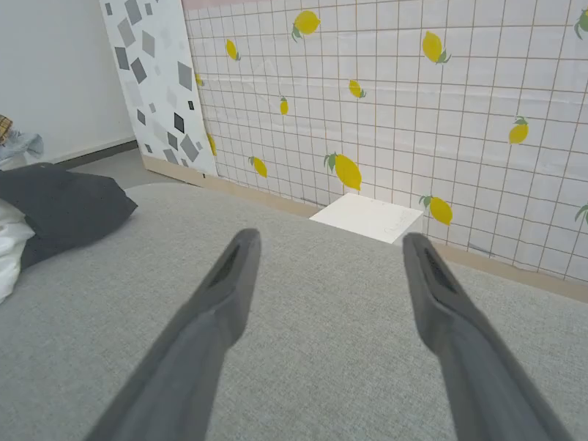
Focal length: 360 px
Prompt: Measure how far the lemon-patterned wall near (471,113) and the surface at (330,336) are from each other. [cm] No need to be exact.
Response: Approx. 61 centimeters.

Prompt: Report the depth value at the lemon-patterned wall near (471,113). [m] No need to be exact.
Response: Approx. 0.68 meters.

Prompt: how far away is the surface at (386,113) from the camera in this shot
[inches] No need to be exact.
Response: Approx. 31 inches.

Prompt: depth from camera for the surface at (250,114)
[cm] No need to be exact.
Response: Approx. 109 centimeters.

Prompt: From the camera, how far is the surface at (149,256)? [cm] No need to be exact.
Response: Approx. 36 centimeters.

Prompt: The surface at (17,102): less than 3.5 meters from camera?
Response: Yep.

